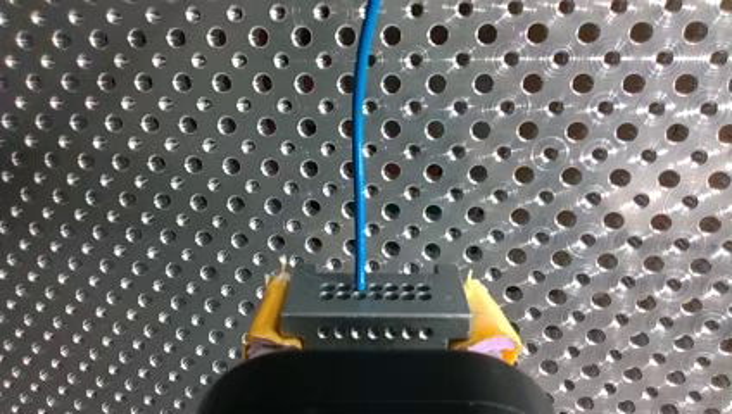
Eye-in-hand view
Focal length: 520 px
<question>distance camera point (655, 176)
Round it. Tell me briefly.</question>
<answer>Looking through the camera, point (655, 176) is about 23 cm away.</answer>
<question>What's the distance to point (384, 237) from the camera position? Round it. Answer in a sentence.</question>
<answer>The estimated depth of point (384, 237) from the camera is 26 cm.</answer>
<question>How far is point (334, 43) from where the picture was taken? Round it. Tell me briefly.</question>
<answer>From the lens, point (334, 43) is about 23 cm away.</answer>
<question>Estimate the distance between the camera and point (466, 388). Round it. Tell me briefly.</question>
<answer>The range from the camera to point (466, 388) is 8 cm.</answer>
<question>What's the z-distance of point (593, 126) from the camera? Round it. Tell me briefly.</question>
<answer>The distance between the lens and point (593, 126) is 22 cm.</answer>
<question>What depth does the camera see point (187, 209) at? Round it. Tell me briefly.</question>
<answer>The photo places point (187, 209) at a depth of 27 cm.</answer>
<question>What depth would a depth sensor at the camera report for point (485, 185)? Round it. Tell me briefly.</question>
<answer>Measured from the camera, point (485, 185) is 24 cm away.</answer>
